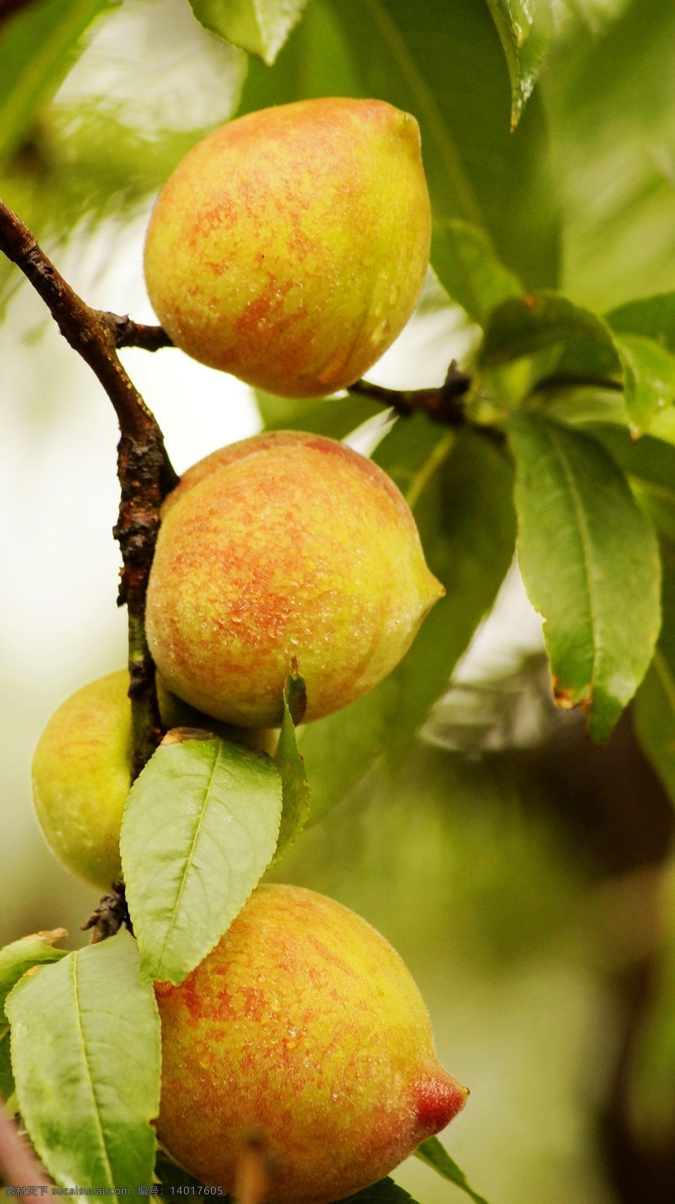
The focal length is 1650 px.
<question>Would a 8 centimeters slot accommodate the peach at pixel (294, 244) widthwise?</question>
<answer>Yes</answer>
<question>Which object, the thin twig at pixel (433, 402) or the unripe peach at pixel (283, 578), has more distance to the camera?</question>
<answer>The thin twig</answer>
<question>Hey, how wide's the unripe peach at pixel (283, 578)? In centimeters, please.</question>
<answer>Approximately 5.3 centimeters</answer>
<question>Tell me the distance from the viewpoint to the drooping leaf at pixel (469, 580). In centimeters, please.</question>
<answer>Approximately 40.5 centimeters</answer>
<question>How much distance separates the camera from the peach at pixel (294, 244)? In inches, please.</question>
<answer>Approximately 11.6 inches</answer>
